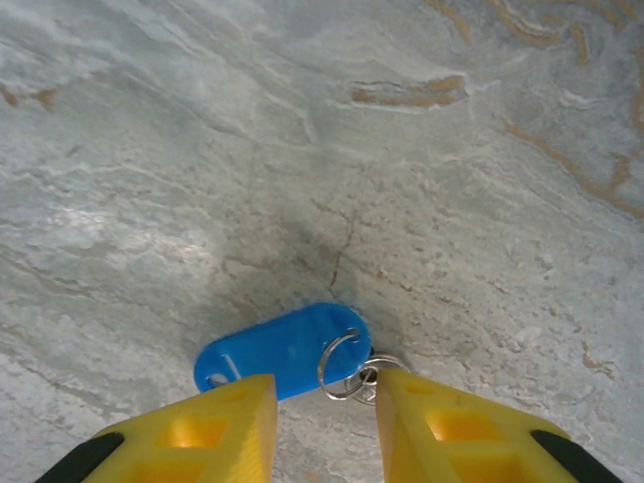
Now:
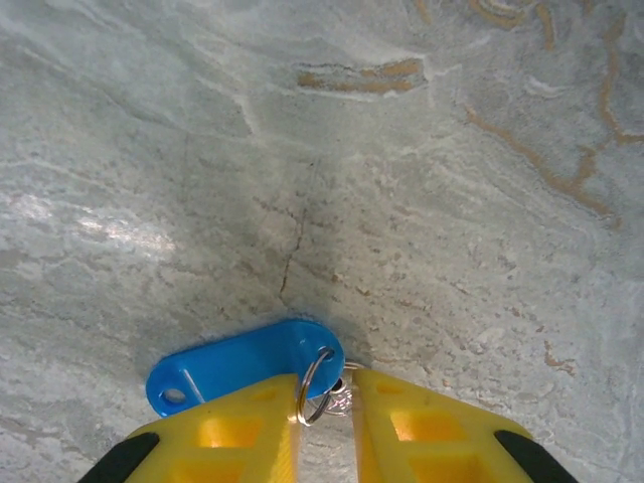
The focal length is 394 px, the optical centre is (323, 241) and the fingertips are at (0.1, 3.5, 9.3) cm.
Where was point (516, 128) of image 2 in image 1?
[552, 137]
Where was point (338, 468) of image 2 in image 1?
[378, 459]
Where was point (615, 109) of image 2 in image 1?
out of view
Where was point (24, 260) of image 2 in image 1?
[113, 251]
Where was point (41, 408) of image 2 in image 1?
[116, 385]
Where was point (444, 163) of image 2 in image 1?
[483, 169]
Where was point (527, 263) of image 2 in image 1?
[564, 264]
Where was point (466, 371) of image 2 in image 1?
[503, 369]
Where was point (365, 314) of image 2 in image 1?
[408, 309]
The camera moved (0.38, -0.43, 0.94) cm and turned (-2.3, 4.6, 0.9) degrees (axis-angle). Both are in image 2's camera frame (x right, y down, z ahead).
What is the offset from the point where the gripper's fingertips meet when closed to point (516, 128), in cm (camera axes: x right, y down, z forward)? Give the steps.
In image 1: (552, 137)
Lens distortion: small
Corrected for the turn = (552, 137) rotated by (2.3, -4.6, -0.9) degrees = (512, 121)
Parallax in y = 121 - 128 = -7 px, too small to triangulate
Estimated depth: about 8.0 cm
Right of the camera = (x - centre x) * depth / focal length = (516 - 323) * 8.0 / 394 = 3.9 cm
Down from the camera = (y - centre y) * depth / focal length = (128 - 241) * 8.0 / 394 = -2.3 cm
From the fingertips = (right, down, depth) - fingertips = (3.9, -2.3, 8.0) - (0.1, 3.5, 9.3) = (3.8, -5.8, -1.3) cm
Between the fingers? no
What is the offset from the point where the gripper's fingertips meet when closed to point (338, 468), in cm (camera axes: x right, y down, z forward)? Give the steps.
In image 1: (378, 459)
Lens distortion: small
Corrected for the turn = (378, 459) rotated by (2.3, -4.6, -0.9) degrees = (348, 437)
Parallax in y = 437 - 468 = -31 px
Pixels from centre = 437 - 241 = 196 px
Depth = (focal length * move down - pixels from centre * move ahead) / parallax = (394 * (-0.43) - 196 * 0.94) / (-31) = (-169.42 - 184.24) / (-31) = -353.66 / (-31) = 11.4 cm
Right of the camera = (x - centre x) * depth / focal length = (338 - 323) * 11.4 / 394 = 0.4 cm
Down from the camera = (y - centre y) * depth / focal length = (468 - 241) * 11.4 / 394 = 6.6 cm
From the fingertips = (right, down, depth) - fingertips = (0.4, 6.6, 11.4) - (0.1, 3.5, 9.3) = (0.3, 3.1, 2.1) cm
Between the fingers? no
